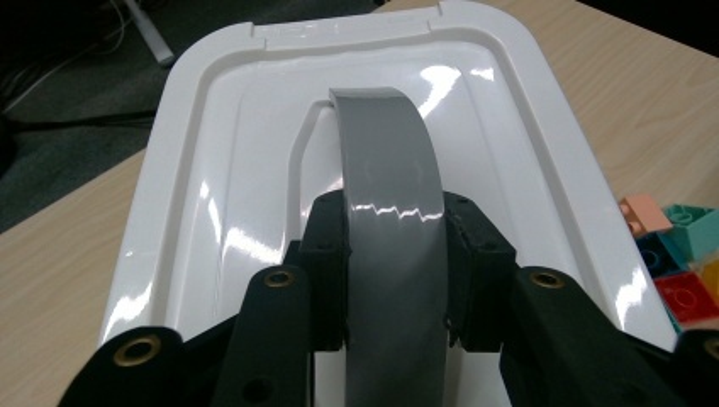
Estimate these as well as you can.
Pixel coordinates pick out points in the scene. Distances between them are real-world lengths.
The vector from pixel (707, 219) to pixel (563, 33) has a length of 0.274 meters.
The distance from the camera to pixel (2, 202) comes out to 1.240 meters.
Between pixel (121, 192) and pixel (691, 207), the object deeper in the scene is pixel (121, 192).
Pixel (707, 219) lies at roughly 0.272 meters from the camera.
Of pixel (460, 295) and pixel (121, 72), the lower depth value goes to pixel (460, 295).
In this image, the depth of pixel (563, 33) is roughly 0.439 meters.
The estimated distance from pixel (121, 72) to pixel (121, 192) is 1.498 meters.
